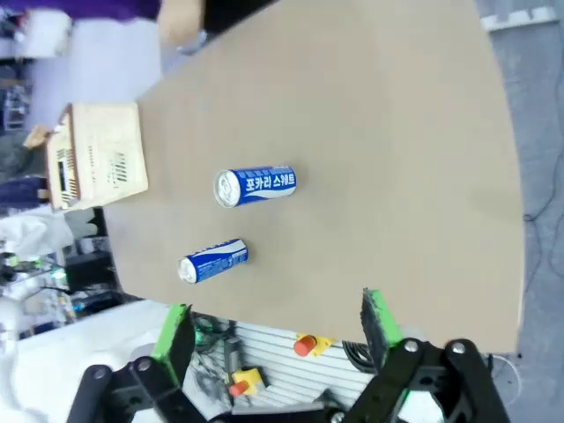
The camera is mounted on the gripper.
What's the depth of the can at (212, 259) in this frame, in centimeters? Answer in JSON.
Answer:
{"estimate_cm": 54.5}
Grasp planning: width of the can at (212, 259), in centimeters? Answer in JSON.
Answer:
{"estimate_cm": 5.1}
